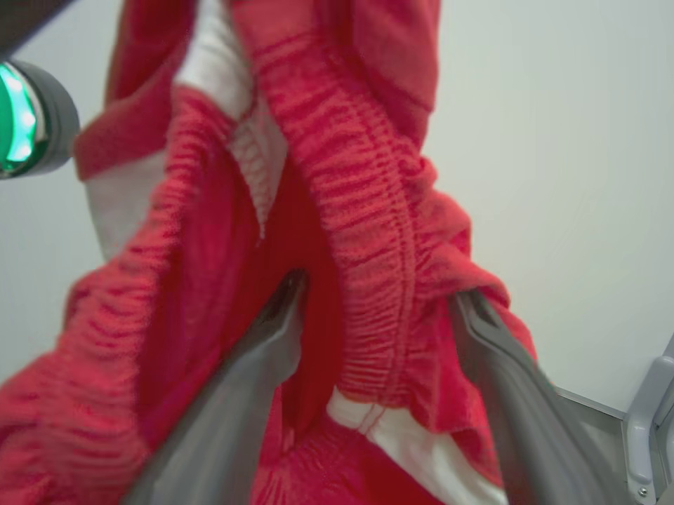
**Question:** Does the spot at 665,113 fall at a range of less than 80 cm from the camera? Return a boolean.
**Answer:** True

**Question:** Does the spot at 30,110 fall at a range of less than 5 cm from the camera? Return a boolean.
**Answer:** False

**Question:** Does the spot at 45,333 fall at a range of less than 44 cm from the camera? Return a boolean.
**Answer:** False

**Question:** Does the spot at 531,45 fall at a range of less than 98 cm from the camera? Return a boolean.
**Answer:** True

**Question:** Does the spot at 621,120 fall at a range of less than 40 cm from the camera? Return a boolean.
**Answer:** False

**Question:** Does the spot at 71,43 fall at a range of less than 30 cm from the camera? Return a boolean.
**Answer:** False

